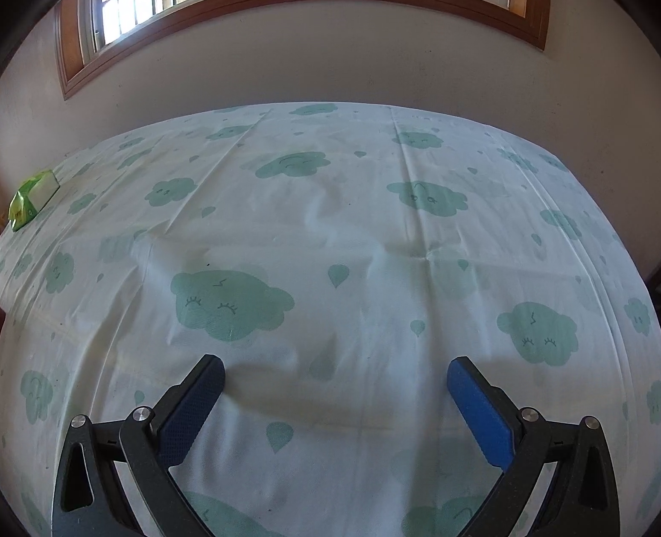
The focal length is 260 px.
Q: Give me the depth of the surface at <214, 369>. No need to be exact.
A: 10 cm.
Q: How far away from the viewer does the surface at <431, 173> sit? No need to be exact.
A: 22 cm.
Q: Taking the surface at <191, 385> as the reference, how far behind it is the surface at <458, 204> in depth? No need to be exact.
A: 11 cm.
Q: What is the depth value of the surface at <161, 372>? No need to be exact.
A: 11 cm.
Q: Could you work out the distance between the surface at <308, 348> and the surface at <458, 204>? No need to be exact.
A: 16 cm.
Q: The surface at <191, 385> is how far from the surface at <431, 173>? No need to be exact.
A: 23 cm.
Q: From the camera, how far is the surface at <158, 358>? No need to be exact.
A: 11 cm.
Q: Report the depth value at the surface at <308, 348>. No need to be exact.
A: 12 cm.
